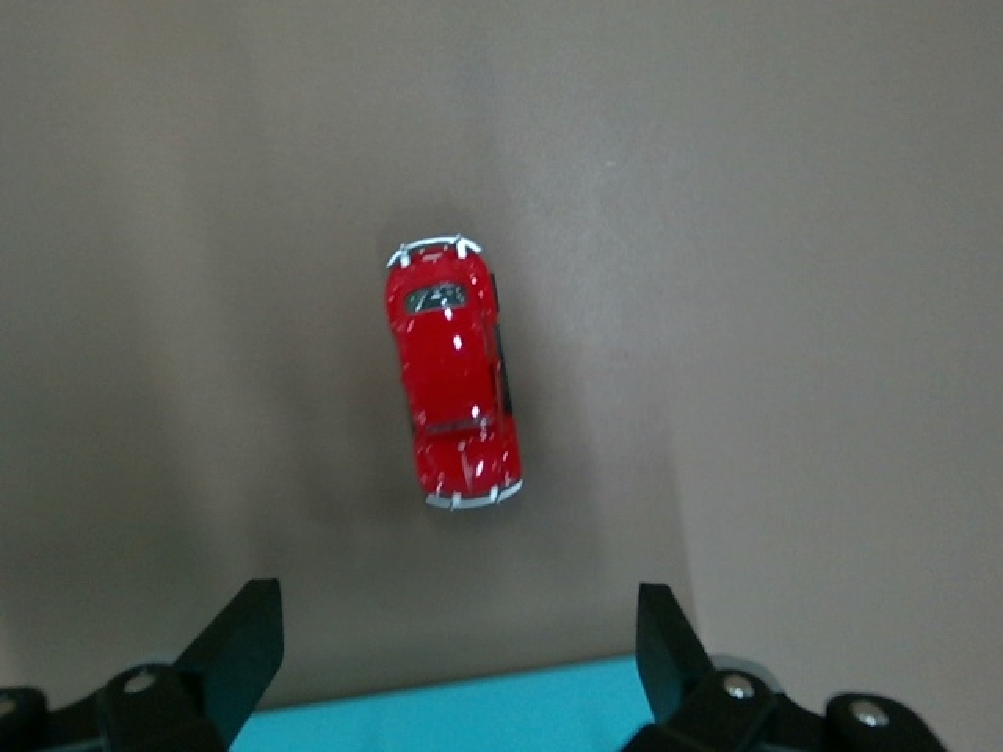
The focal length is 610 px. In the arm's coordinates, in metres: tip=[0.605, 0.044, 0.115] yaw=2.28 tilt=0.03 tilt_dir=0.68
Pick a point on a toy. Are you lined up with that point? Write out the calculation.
Toy: at (441, 282)
Spot straight below the gripper: (477, 489)
Error right in the image ≈ -0.012 m
Error up in the image ≈ 0.086 m
Image right, in the arm's axes = (cos(yaw), sin(yaw)) = (cos(2.28), sin(2.28)) = (-0.651, 0.759)
Image up, in the arm's axes = (-sin(yaw), cos(yaw)) = (-0.759, -0.651)
Move = error right × image right + error up × image up = -0.012 × (-0.651, 0.759) + 0.086 × (-0.759, -0.651) = (-0.057, -0.065) m
Target = tip + move = (0.605, 0.044) + (-0.057, -0.065) = (0.548, -0.021) m
Distance to move = √((-0.057)² + (-0.065)²) = 0.086 m
Lined up (within 0.02 m)? 0.086 ≥ 0.02, so no
